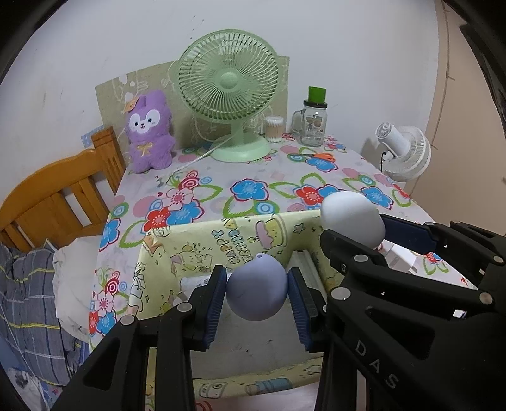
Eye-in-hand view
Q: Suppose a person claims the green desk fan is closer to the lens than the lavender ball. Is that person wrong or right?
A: wrong
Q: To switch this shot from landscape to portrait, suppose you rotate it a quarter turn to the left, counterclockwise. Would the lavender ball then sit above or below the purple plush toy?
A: above
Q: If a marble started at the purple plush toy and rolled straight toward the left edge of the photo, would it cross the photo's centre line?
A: no
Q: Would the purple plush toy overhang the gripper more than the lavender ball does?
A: yes
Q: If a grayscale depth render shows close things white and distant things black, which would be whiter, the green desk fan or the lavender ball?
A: the lavender ball
